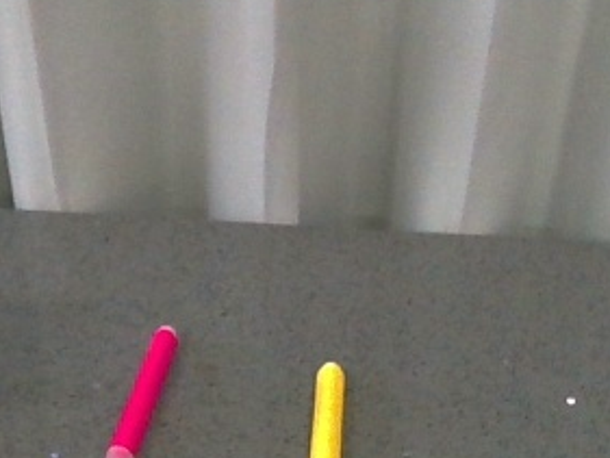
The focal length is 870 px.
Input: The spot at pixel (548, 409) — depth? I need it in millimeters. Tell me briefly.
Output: The depth of the spot at pixel (548, 409) is 503 mm.
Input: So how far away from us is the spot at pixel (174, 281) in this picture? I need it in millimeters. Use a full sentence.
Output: The picture puts the spot at pixel (174, 281) at a depth of 593 mm.
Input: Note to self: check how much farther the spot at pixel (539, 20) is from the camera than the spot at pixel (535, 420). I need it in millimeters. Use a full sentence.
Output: From the viewpoint, the spot at pixel (539, 20) is farther than the spot at pixel (535, 420) by approximately 81 mm.
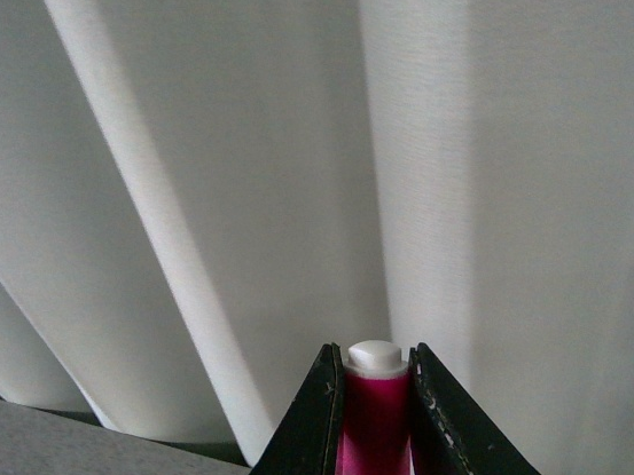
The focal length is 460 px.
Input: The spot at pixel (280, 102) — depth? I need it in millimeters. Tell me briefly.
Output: The depth of the spot at pixel (280, 102) is 217 mm.
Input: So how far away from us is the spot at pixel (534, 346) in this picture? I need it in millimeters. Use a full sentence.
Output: The picture puts the spot at pixel (534, 346) at a depth of 203 mm.
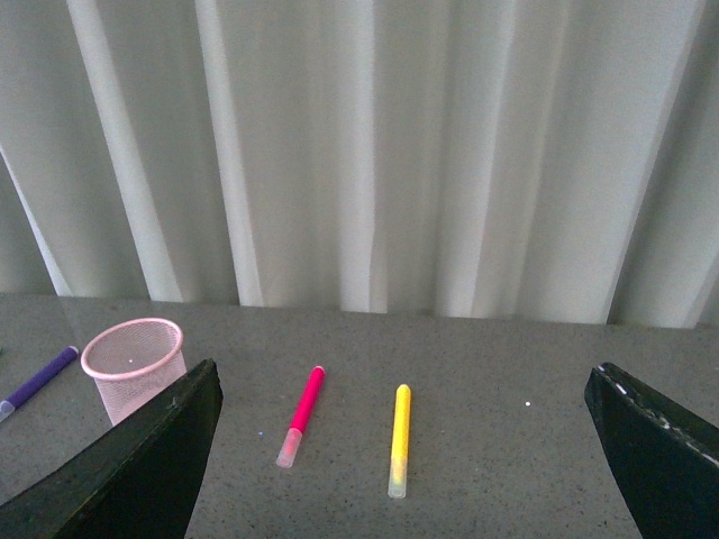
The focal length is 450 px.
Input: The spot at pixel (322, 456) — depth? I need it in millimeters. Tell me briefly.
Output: The depth of the spot at pixel (322, 456) is 428 mm.
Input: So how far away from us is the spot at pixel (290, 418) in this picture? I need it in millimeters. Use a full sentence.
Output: The picture puts the spot at pixel (290, 418) at a depth of 472 mm.
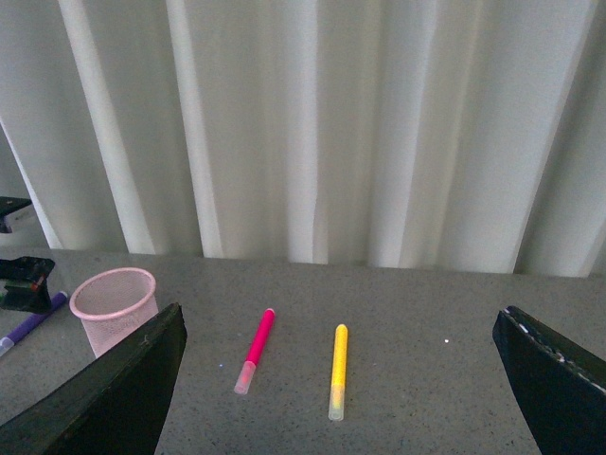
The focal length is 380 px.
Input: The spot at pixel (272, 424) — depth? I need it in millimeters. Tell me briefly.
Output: The depth of the spot at pixel (272, 424) is 385 mm.
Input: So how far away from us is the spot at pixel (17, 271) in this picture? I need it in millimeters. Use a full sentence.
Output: The picture puts the spot at pixel (17, 271) at a depth of 466 mm.
